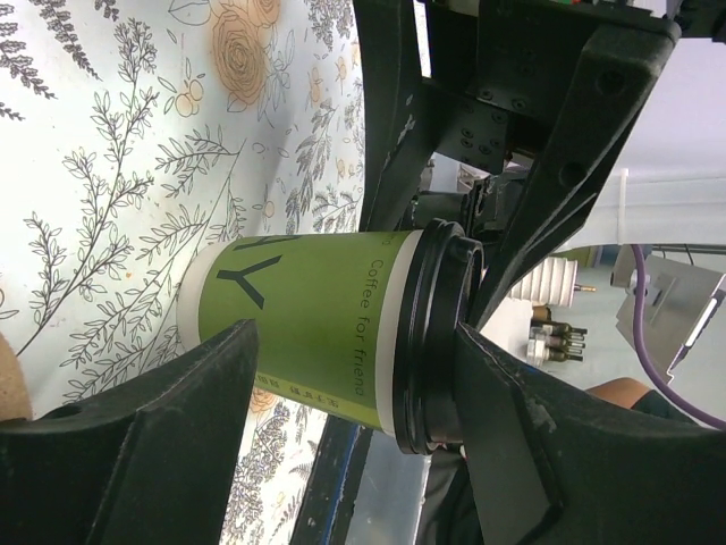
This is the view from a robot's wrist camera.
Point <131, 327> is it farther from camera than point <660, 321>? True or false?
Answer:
False.
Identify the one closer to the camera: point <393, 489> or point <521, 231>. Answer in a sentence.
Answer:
When point <393, 489> and point <521, 231> are compared by distance to the camera, the closer is point <521, 231>.
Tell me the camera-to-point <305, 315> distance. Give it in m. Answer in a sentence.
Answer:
Measured from the camera, point <305, 315> is 0.158 meters away.
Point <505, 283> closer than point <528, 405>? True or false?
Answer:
False.
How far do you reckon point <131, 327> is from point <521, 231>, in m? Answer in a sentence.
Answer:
The direct distance between point <131, 327> and point <521, 231> works out to 0.153 meters.
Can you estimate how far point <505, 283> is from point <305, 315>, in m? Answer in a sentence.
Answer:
The estimated distance from point <505, 283> to point <305, 315> is 0.088 meters.
